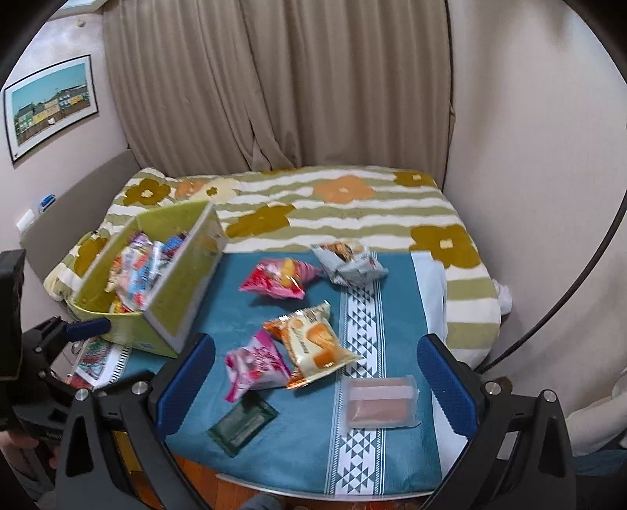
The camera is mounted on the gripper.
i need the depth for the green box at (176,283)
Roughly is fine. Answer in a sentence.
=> The camera sees the green box at (176,283) at a depth of 34 centimeters.
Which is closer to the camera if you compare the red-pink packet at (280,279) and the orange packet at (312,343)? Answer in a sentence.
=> Weighing the red-pink packet at (280,279) against the orange packet at (312,343) for camera distance, the nearer is the orange packet.
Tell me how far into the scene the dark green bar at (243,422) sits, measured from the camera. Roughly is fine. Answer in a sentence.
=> The dark green bar at (243,422) sits 27 centimeters from the camera.
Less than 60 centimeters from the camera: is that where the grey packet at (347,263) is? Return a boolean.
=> True
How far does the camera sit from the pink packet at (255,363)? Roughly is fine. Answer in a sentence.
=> The pink packet at (255,363) is at a depth of 29 centimeters.
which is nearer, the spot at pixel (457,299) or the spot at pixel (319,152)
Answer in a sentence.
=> Looking at the spot at pixel (457,299) and the spot at pixel (319,152), what sits nearer the lens is the spot at pixel (457,299).
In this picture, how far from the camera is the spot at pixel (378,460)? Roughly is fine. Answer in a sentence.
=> From the lens, the spot at pixel (378,460) is about 22 centimeters away.
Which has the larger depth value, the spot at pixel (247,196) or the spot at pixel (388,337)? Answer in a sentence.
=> Between the spot at pixel (247,196) and the spot at pixel (388,337), the one lying at greater depth is the spot at pixel (247,196).
